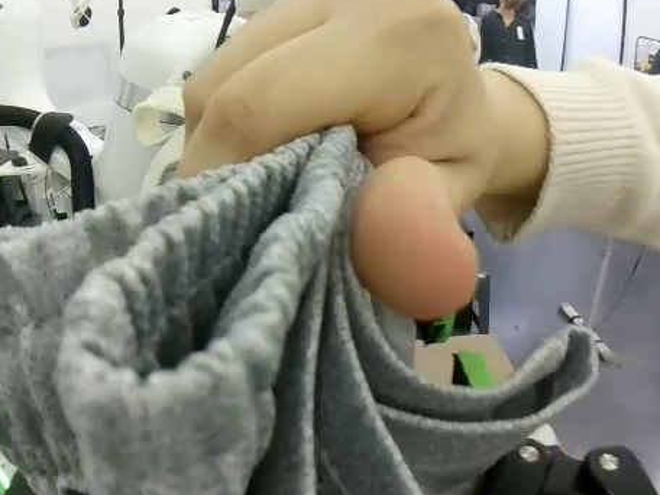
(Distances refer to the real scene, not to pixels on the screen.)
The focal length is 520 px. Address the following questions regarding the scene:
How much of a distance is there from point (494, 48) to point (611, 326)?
261.1cm

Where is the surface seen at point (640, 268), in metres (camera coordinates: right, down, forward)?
(1.887, 0.144, 2.820)

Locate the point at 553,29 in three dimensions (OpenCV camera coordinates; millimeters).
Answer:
(2566, -2477, 5295)

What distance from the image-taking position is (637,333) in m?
2.261

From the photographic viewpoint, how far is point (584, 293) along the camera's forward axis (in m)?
2.634

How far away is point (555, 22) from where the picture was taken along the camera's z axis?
5264 mm

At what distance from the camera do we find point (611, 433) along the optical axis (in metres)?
1.709

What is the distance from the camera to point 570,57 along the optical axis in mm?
5170

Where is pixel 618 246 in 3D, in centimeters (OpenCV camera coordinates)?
(188.2, 1.0, 308.2)

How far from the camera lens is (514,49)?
155.57 inches

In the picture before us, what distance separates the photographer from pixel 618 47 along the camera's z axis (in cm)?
455.8

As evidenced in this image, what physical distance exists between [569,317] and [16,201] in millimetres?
3533

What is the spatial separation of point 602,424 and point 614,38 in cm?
442.6

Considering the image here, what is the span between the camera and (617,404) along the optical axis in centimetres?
184.1

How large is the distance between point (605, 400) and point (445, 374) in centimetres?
147.7

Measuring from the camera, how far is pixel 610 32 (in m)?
4.613
